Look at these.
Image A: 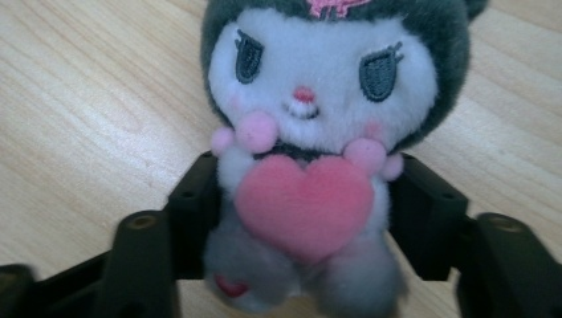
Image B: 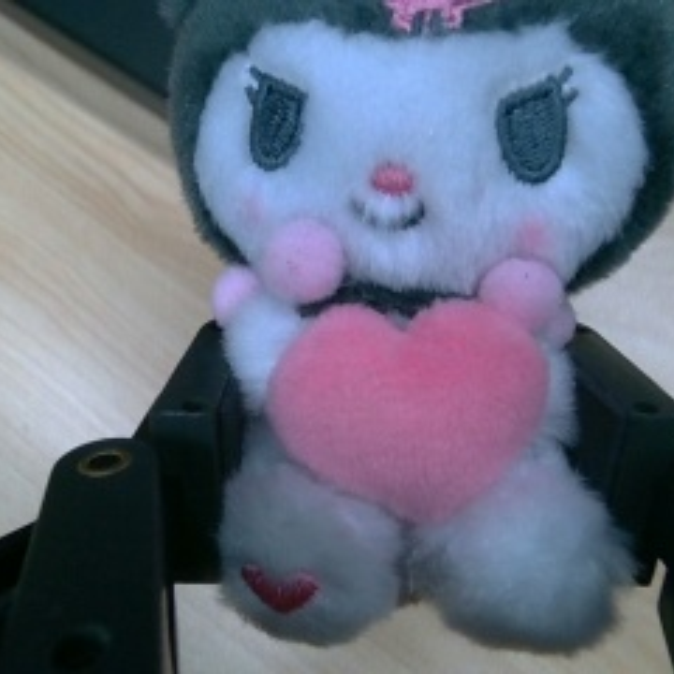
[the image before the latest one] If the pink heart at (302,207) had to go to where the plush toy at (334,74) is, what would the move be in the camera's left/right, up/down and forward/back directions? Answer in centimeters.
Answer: right by 0.7 / up by 2.6 / forward by 0.4
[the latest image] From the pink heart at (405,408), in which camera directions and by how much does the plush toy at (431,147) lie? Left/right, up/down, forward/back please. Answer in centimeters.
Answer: right by 0.3 / up by 2.7 / forward by 0.2
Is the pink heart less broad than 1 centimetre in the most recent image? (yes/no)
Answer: no
